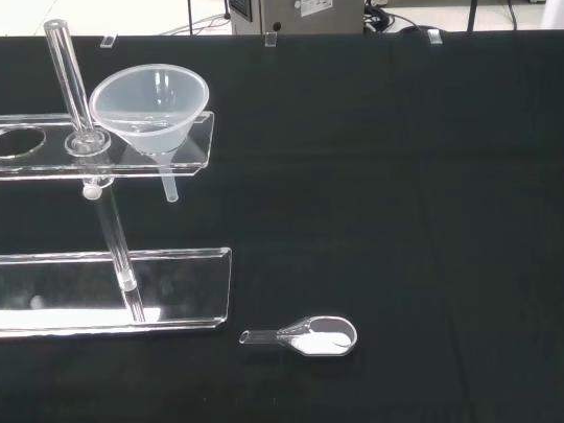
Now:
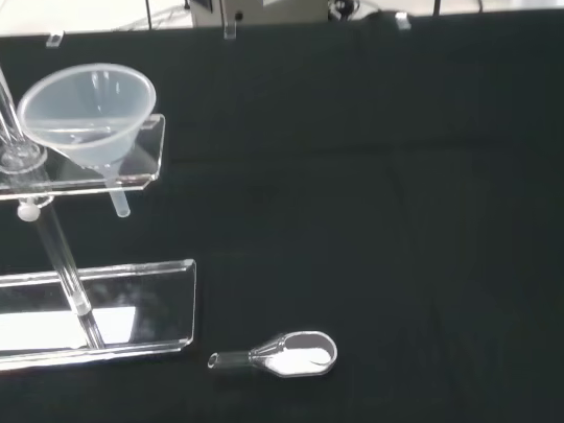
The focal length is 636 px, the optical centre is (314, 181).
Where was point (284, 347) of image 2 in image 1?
[309, 329]
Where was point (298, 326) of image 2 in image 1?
[321, 311]
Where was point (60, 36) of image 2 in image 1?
[113, 37]
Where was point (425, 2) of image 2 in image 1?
[459, 19]
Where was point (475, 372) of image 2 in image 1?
[486, 363]
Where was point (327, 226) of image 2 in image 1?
[354, 224]
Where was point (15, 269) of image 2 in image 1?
[68, 247]
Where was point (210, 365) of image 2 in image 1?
[241, 340]
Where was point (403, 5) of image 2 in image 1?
[437, 22]
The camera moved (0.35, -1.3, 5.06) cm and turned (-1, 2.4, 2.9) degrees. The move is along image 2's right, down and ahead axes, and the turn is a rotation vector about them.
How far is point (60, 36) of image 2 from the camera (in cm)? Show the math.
Same point in image 1: (113, 37)
Lens distortion: small
With the camera's turn undone = (113, 37) rotated by (1, -2.4, -2.9) degrees = (75, 34)
Shift in x = 75 - 60 = 15 px
Pixels from centre = 75 - 314 = -239 px
Depth = (focal length * move right - pixels from centre * move ahead) / shift = (636 * 0.35 - (-239) * 5.06) / 15 = (222.6 - (-1209.34)) / 15 = 1431.94 / 15 = 95.5 cm
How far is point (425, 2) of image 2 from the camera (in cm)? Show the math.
Same point in image 1: (459, 19)
Lens distortion: small
With the camera's turn undone = (459, 19) rotated by (1, -2.4, -2.9) degrees = (423, 2)
Shift in x = 423 - 425 = -2 px, too small to triangulate
Depth by eye ~ 220.2 cm
